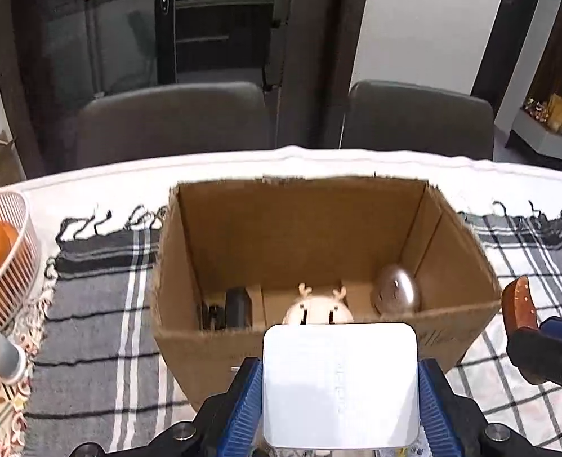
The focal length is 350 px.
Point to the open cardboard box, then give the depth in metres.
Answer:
[288, 228], 0.324 metres

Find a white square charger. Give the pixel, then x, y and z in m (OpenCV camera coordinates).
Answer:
(339, 384), at (0.019, 0.052, 0.106)

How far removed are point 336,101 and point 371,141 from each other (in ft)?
2.725

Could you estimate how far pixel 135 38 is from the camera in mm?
1219

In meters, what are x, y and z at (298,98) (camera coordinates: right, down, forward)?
(0.069, -0.646, 1.641)

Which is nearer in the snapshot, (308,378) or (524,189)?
(308,378)

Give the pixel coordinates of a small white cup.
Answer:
[0, 352]

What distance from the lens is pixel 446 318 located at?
192 mm

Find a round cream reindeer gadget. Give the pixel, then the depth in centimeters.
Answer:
(325, 310), 32.2 centimeters

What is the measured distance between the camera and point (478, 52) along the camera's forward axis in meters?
1.237

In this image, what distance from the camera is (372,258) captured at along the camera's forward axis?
36.4cm

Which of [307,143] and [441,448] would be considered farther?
[307,143]

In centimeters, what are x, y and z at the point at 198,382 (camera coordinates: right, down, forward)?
(-6.0, 10.2, 21.5)

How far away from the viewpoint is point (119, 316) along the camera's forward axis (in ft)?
1.176

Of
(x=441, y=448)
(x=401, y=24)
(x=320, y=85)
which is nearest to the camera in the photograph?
(x=441, y=448)

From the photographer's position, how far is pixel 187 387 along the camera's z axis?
0.221 metres

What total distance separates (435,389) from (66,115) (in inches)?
71.41

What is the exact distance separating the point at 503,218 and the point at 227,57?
3.073 metres

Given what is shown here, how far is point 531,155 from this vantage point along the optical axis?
7.140ft

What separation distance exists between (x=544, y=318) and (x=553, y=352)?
370 mm

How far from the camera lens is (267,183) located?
11.39 inches
